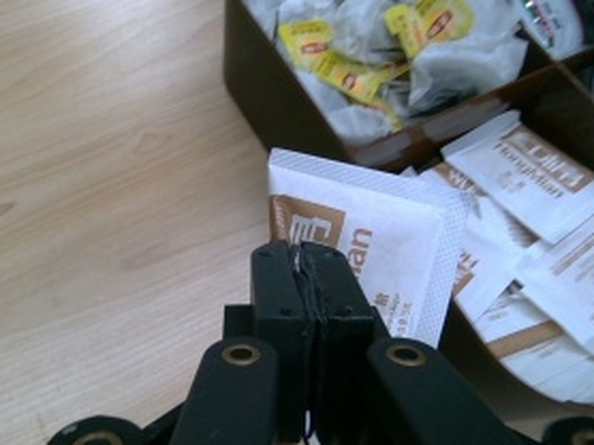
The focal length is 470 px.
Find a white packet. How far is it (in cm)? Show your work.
Location: (545, 187)
Endpoints: (473, 133), (586, 218)
Apparent size = √((586 − 473)² + (218 − 133)²) = 141 px
Actual size ≈ 6.4 cm
Distance from the camera = focal length × actual size / apparent size = 470 × 6.4 / 141 = 21.3 cm
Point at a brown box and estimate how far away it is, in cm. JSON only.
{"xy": [565, 114], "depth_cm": 22.1}
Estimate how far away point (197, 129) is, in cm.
24.7
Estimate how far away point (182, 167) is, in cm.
23.7
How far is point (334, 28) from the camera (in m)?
0.220
